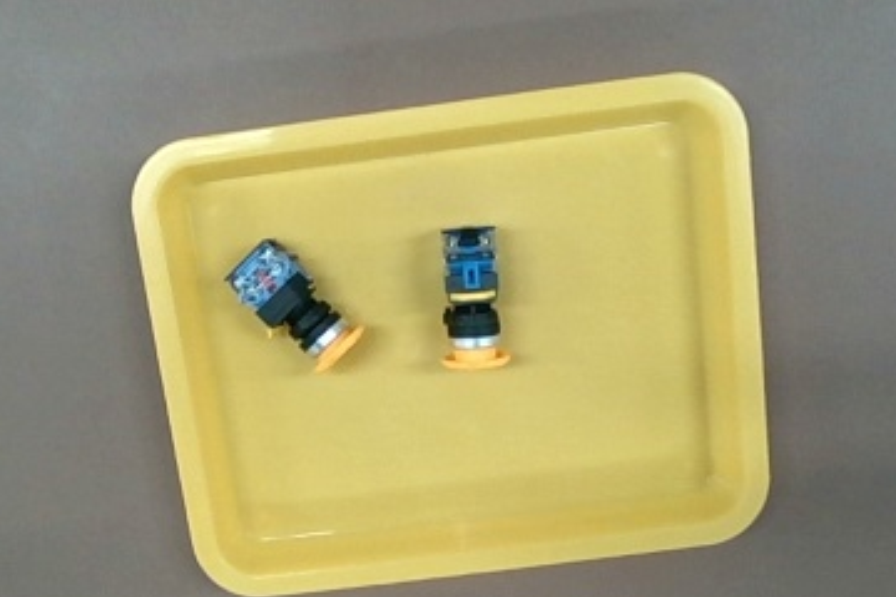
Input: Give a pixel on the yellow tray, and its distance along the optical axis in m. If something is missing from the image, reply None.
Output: (720,292), 0.533 m
